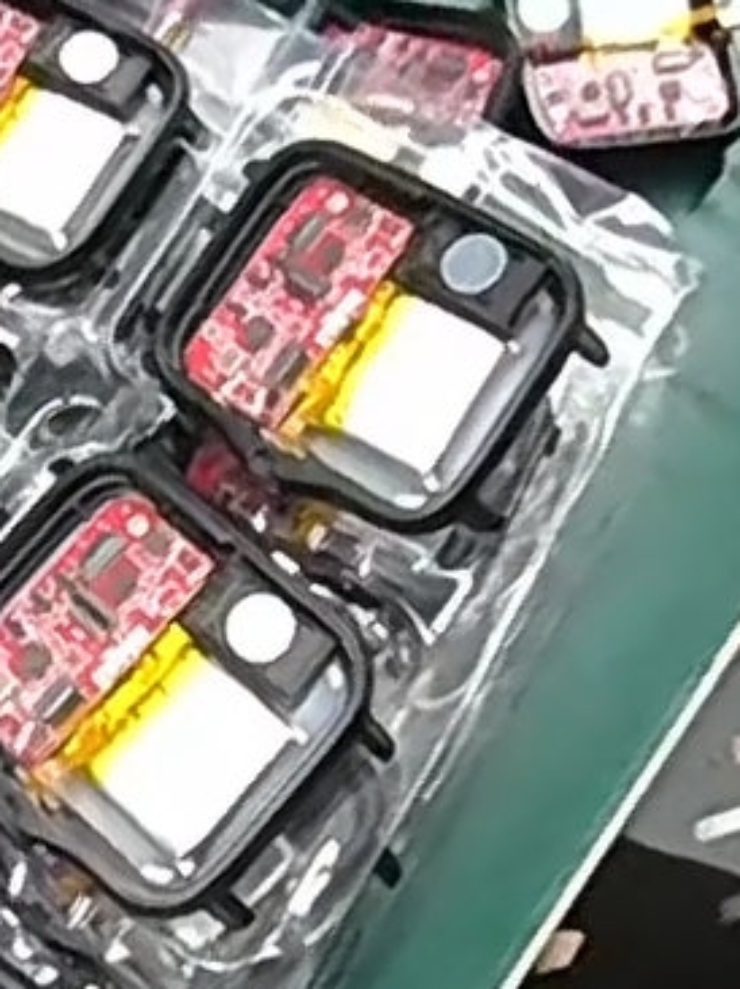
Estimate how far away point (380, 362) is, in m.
0.173
